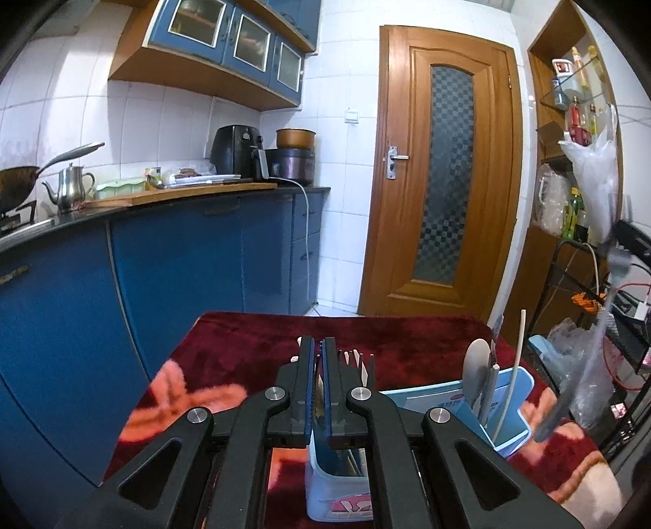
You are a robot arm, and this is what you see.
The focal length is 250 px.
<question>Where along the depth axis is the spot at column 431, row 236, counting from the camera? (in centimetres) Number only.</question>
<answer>126.6</answer>
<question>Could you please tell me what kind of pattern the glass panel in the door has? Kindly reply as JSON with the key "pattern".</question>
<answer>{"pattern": "checkered"}</answer>
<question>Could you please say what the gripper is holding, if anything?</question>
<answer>Nothing</answer>
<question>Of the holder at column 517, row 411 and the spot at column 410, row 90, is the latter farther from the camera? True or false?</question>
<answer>True</answer>
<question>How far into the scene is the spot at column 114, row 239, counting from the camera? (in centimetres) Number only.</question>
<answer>39.7</answer>
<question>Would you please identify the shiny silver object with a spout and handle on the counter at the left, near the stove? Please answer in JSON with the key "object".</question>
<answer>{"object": "kettle"}</answer>
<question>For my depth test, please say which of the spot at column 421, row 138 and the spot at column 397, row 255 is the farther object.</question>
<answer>spot at column 397, row 255</answer>
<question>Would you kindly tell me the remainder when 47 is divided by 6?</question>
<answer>5</answer>
